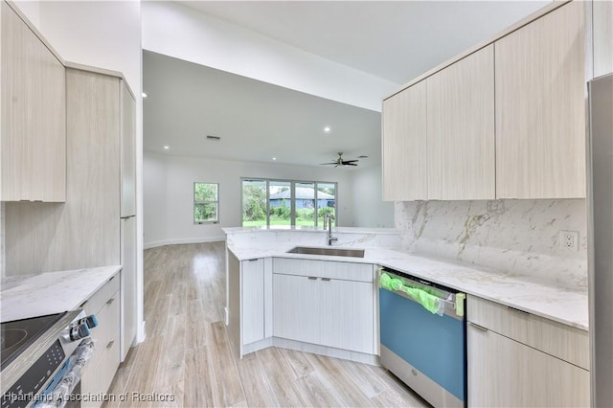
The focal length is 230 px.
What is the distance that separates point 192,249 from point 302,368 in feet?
19.1

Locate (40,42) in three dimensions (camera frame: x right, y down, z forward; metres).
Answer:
(-1.60, -0.97, 1.38)

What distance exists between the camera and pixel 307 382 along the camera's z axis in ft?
5.74

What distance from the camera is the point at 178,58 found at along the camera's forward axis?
231cm

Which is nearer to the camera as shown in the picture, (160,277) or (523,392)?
(523,392)

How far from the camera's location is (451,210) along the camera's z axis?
2.07m

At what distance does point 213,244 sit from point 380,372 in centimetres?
670

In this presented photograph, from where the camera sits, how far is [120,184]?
5.81 feet

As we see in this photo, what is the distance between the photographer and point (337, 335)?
199 centimetres

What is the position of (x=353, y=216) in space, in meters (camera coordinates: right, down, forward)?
(2.18, 0.59, 10.54)

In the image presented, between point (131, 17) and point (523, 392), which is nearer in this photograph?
point (523, 392)

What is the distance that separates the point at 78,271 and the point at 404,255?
2585mm

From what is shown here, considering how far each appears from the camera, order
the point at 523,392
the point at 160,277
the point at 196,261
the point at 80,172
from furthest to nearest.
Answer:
the point at 196,261, the point at 160,277, the point at 80,172, the point at 523,392

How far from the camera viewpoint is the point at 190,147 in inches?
253

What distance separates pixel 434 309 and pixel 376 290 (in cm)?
51

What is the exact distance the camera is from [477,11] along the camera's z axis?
2.28 m

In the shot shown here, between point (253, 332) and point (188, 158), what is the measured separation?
23.1ft

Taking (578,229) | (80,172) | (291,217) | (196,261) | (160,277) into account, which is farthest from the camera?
(291,217)

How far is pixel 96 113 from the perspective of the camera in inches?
67.5

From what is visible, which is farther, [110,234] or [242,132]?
[242,132]

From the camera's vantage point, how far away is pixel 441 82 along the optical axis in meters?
1.77

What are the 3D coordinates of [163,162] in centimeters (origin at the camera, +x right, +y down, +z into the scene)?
(-450, -131, 720)

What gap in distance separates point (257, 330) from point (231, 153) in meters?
6.00
